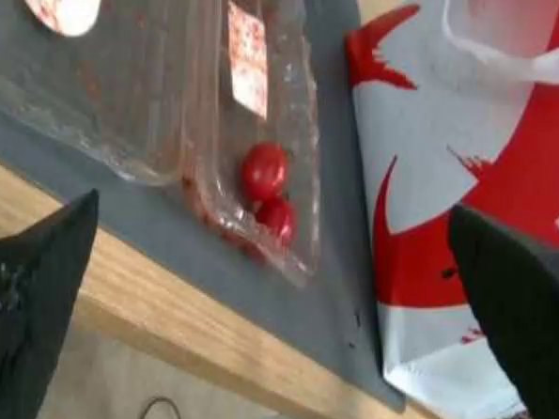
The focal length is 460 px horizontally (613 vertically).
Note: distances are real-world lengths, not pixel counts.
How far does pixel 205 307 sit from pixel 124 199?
2.23 inches

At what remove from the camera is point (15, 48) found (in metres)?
0.158

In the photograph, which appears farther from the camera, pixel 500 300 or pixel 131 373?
pixel 131 373

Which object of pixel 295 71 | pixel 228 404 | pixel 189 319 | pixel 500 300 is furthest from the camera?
pixel 228 404

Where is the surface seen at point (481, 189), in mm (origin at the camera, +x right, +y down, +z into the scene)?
(144, -11, 342)

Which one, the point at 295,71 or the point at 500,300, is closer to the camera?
the point at 500,300

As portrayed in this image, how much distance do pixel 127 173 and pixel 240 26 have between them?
0.456ft

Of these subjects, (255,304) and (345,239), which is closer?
(255,304)

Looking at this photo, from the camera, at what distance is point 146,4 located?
8.72 inches

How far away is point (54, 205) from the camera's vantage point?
16.0cm

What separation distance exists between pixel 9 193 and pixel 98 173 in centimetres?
3.9

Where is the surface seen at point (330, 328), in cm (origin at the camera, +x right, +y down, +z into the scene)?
(3.4, 6.2, 32.0)

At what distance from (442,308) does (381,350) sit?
61 millimetres

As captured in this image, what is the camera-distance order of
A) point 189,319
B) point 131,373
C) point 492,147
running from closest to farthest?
point 189,319, point 492,147, point 131,373

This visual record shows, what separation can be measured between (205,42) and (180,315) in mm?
99

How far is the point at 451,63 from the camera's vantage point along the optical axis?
1.256 ft

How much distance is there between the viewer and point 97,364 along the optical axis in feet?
3.272

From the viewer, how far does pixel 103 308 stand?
0.561 feet

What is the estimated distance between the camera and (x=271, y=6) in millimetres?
320

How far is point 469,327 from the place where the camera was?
0.346 m

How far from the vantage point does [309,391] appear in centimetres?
28.2

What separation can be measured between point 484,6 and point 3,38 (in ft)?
1.126

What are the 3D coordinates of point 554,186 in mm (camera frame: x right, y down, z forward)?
(178, -11, 313)
